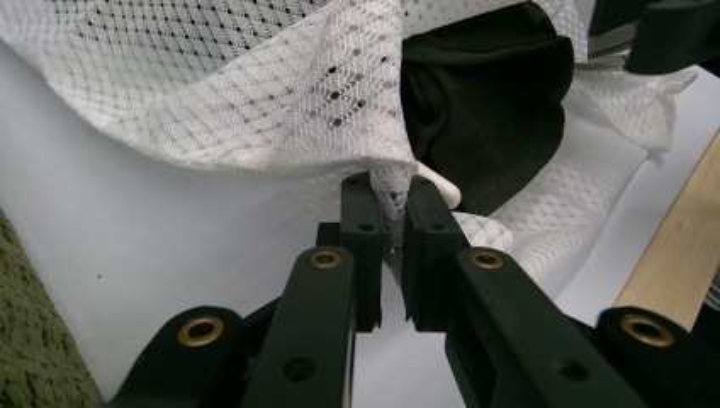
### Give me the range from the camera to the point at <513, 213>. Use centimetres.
Roughly 22 cm from the viewpoint.

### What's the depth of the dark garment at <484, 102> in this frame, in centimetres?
It's roughly 18 cm from the lens.

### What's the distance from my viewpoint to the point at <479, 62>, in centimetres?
Around 17 cm.

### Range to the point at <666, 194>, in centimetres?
27 cm or so.

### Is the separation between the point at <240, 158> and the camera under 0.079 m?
No.

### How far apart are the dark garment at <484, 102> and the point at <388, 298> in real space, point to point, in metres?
Somewhere around 0.11 m.

